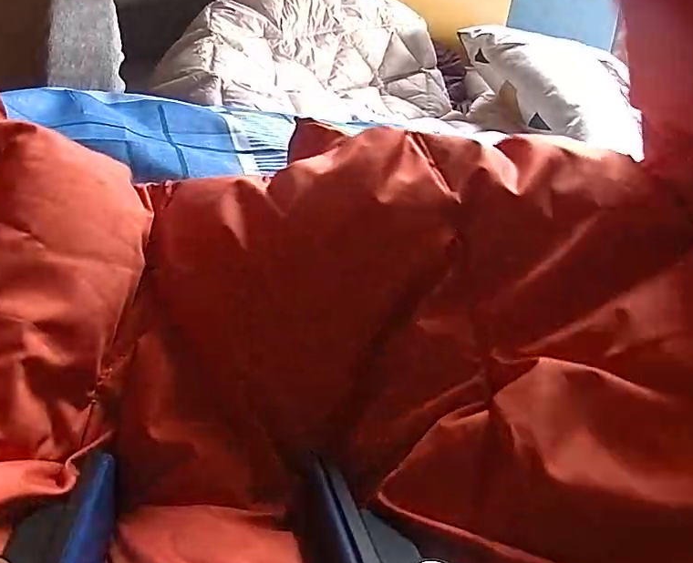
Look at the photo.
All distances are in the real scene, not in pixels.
* **direct distance pixel (118, 212)–pixel (347, 273):** 2.2 inches
* **pixel (347, 273) depth from viewpoint:** 4.7 inches
* **Euclidean distance pixel (306, 48) to pixel (617, 486):** 27.4 inches
* **farther target (pixel (483, 180), pixel (306, 48)):** pixel (306, 48)
* **depth at pixel (118, 212):** 4.9 inches
